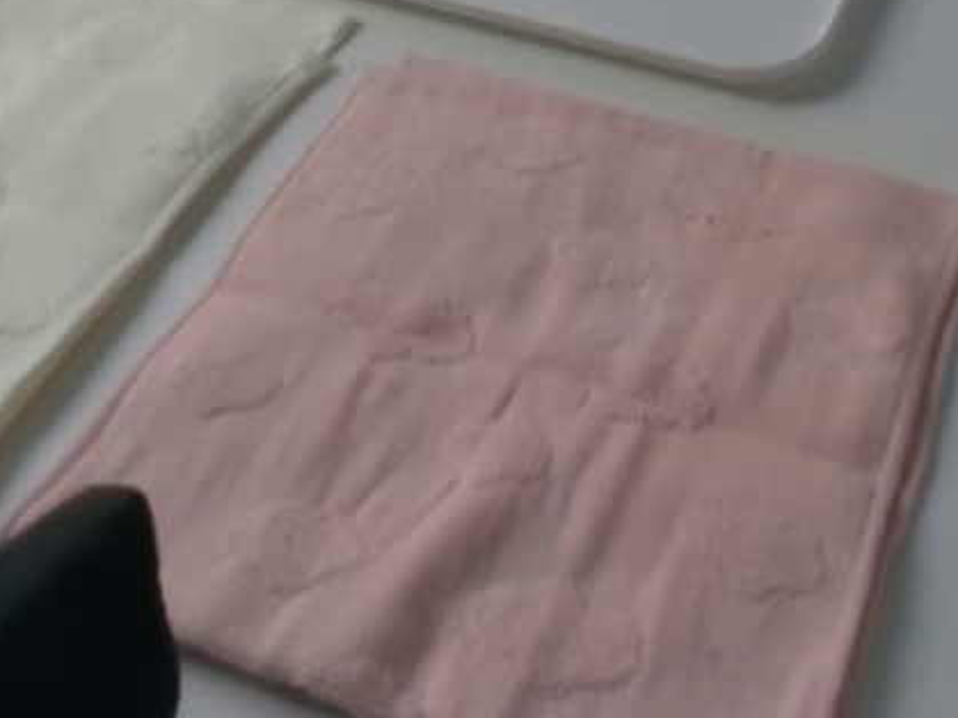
Q1. Horizontal alignment with the pink towel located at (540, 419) requires moving which way, left or right?
A1. left

Q2. Moving forward 30 inches along where it's aimed, does the hand stay short of the pink towel?
A2. nope

